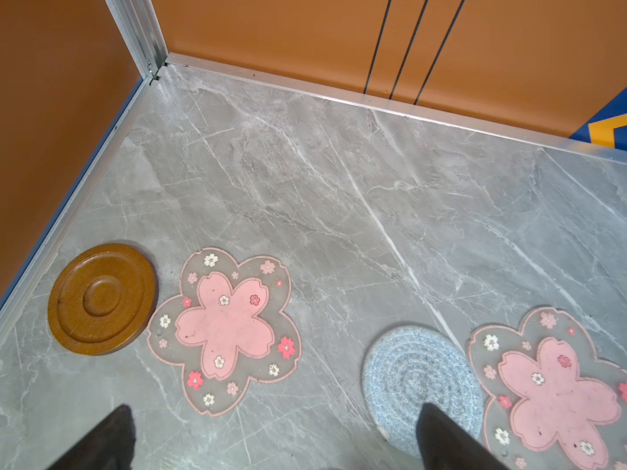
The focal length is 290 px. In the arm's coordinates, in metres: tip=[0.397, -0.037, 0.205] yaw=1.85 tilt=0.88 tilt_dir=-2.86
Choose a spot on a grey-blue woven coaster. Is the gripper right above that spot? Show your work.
Grey-blue woven coaster: pixel (410, 378)
Spot straight below the gripper: (275, 404)
Error right in the image ≈ 0.125 m
Error up in the image ≈ 0.018 m
Image right, in the arm's axes = (cos(yaw), sin(yaw)) = (cos(1.85), sin(1.85)) = (-0.276, 0.961)
Image up, in the arm's axes = (-sin(yaw), cos(yaw)) = (-0.961, -0.276)
Move = error right × image right + error up × image up = 0.125 × (-0.276, 0.961) + 0.018 × (-0.961, -0.276) = (-0.052, 0.115) m
Target = tip + move = (0.397, -0.037) + (-0.052, 0.115) = (0.345, 0.078) m
Length of the move = √((-0.052)² + 0.115²) = 0.126 m
Lined up (within 0.02 m)? 0.126 ≥ 0.02, so no
